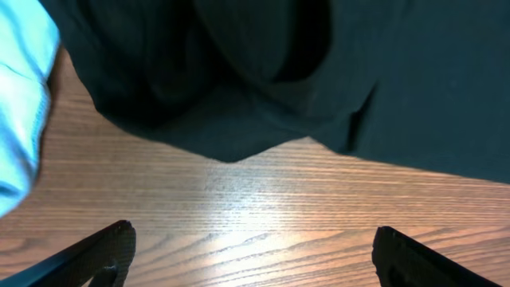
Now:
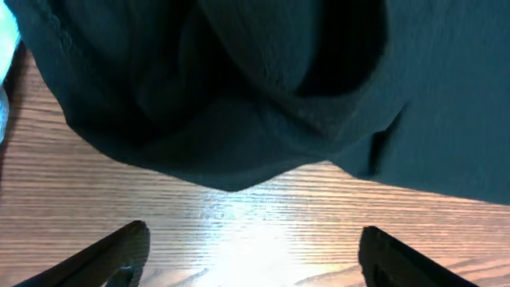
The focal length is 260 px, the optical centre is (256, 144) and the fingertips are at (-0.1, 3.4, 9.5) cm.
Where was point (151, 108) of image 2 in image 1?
[163, 95]
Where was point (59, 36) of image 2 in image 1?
[90, 40]
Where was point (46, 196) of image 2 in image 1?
[77, 171]
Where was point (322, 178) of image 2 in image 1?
[308, 155]
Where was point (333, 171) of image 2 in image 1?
[317, 148]
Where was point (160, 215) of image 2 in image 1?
[171, 188]
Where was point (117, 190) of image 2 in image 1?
[136, 166]
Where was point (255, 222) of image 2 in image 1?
[251, 193]
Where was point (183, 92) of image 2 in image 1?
[189, 84]
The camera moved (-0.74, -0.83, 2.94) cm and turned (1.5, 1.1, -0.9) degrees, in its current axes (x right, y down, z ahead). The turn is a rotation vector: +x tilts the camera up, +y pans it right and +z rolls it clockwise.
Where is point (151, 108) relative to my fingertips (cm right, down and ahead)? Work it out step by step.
Match in image 1: (163, 95)
Lens distortion: small
Corrected for the turn = (163, 95) rotated by (-1.5, -1.1, 0.9) degrees = (159, 100)
Shift in x = 159 − 151 = 8 px, too small to triangulate
Depth ≈ 13.3 cm
Right of the camera = (x − centre x) × depth ÷ focal length = (151 − 256) × 13.3 ÷ 260 = -5.4 cm
Down from the camera = (y − centre y) × depth ÷ focal length = (108 − 144) × 13.3 ÷ 260 = -1.8 cm
From the fingertips = (right, down, depth) − fingertips = (-5.4, -1.8, 13.3) − (-0.1, 3.4, 9.5) = (-5.3, -5.2, 3.8) cm
Between the fingers? no
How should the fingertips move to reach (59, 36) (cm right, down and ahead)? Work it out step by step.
Match in image 1: (90, 40)
Lens distortion: small
Corrected for the turn = (90, 40) rotated by (-1.5, -1.1, 0.9) degrees = (86, 44)
Shift in x = 86 − 59 = 27 px
Pixels from centre = 86 − 256 = -170 px
Depth = (focal length × move right − pixels from centre × move ahead) ÷ shift = (260 × (-0.74) − (-170) × 2.94) ÷ 27 = (-192.4 − (-499.8)) ÷ 27 = 307.4 ÷ 27 = 11.4 cm
Right of the camera ≈ -8.8 cm
Down from the camera ≈ -4.8 cm
From the fingertips = (right, down, depth) − fingertips = (-8.8, -4.8, 11.4) − (-0.1, 3.4, 9.5) = (-8.7, -8.2, 1.9) cm
Between the fingers? no
